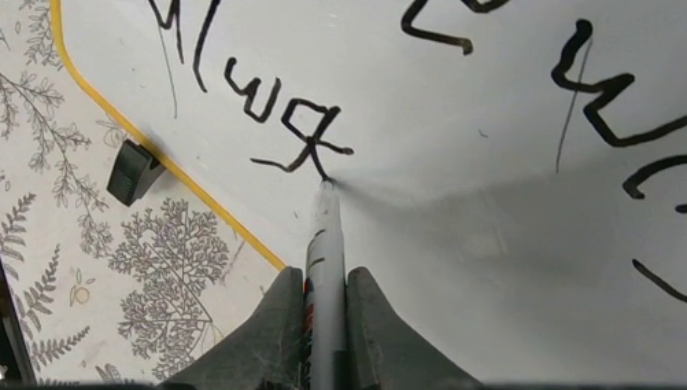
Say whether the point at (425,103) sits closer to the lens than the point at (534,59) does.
No.
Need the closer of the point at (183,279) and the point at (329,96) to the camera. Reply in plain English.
It looks like the point at (329,96) is nearer.
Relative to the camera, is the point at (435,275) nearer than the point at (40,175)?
Yes.
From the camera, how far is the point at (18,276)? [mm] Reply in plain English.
I'd estimate 289 mm.
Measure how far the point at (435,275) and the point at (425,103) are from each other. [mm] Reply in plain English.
Close to 63 mm.
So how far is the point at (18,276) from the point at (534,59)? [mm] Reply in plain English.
I'd say 268 mm.
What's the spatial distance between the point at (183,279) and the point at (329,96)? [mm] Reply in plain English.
Roughly 144 mm in a straight line.
